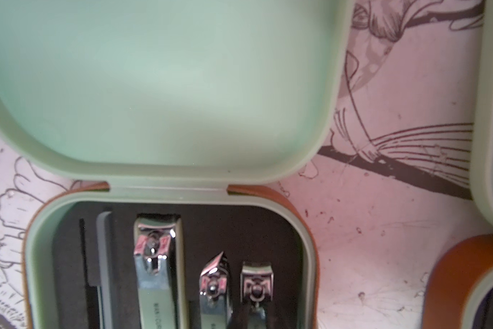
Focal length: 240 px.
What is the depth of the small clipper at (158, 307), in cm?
9.7
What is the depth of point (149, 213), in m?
0.092
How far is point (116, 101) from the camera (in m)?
0.072
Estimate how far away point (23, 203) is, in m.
0.107
